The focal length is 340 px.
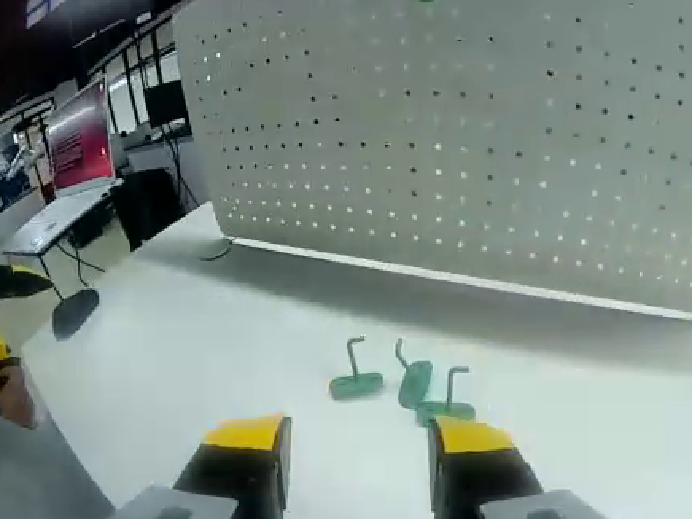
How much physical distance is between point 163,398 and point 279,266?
0.754ft

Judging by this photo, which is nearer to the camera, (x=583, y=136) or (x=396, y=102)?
(x=583, y=136)

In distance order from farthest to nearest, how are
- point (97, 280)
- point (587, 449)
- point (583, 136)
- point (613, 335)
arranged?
point (97, 280)
point (613, 335)
point (583, 136)
point (587, 449)

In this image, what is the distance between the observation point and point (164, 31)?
12.232ft

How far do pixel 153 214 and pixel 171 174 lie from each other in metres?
0.34

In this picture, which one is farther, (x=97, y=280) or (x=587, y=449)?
(x=97, y=280)

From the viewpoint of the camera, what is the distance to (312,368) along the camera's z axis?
292 millimetres

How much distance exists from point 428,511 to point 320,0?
16.96 inches

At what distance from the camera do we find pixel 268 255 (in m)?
0.47

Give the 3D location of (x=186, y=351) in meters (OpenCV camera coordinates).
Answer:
(-0.171, 0.098, 0.324)

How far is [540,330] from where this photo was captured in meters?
0.28

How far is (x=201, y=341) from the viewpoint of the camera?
335mm

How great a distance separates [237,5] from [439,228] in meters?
0.34

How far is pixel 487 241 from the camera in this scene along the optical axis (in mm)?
322

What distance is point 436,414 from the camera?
230 mm

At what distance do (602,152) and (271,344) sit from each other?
36.1 cm

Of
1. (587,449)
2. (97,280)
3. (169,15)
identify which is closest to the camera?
(587,449)

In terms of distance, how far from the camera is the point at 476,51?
228mm

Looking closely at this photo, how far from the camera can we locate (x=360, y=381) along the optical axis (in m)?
0.27

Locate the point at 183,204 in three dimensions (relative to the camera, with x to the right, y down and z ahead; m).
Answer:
(-1.299, -0.438, 2.451)

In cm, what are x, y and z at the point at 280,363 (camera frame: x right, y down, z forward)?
(-6.1, 9.7, 30.0)

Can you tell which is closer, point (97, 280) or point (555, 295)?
point (555, 295)

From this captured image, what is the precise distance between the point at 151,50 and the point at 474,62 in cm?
591.4
